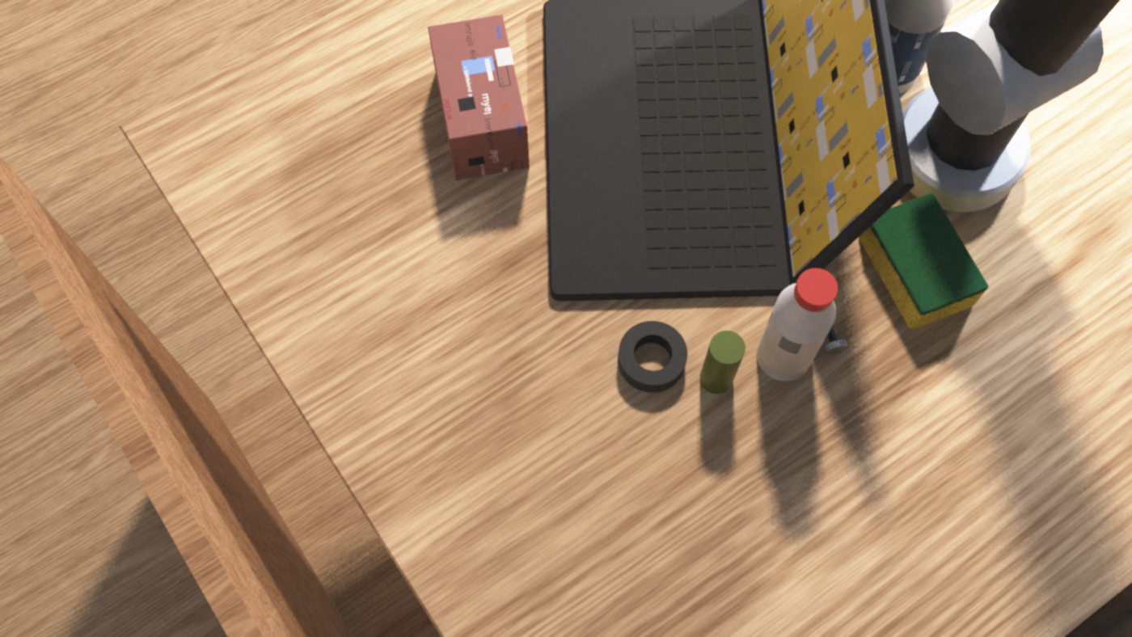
the box at (479, 97) range from camera	101 cm
the cylinder at (722, 361) range from camera	91 cm
the bolt at (834, 343) range from camera	98 cm
the spot at pixel (583, 176) range from camera	105 cm
the spot at pixel (629, 25) range from camera	111 cm
the spot at pixel (667, 528) range from camera	94 cm
the spot at pixel (928, 52) distance to camera	94 cm
depth of the spot at pixel (518, 308)	101 cm
